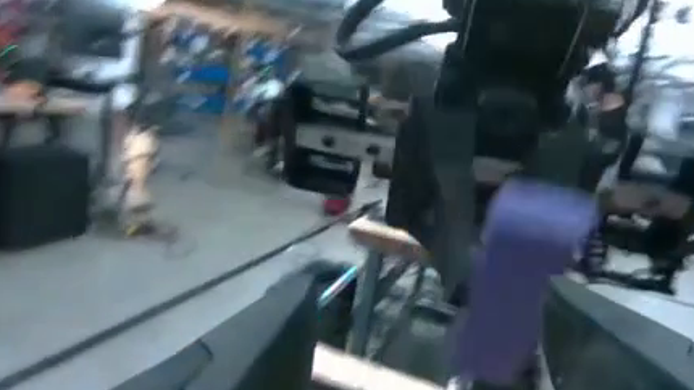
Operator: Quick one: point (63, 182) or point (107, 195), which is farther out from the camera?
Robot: Point (107, 195).
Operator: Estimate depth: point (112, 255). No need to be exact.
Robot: 3.3 meters.
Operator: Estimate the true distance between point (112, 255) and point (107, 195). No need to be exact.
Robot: 1.0 meters.
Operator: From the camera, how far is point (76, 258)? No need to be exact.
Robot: 3.2 meters.
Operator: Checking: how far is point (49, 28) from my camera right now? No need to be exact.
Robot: 3.8 meters.
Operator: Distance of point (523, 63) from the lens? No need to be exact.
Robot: 0.2 meters.
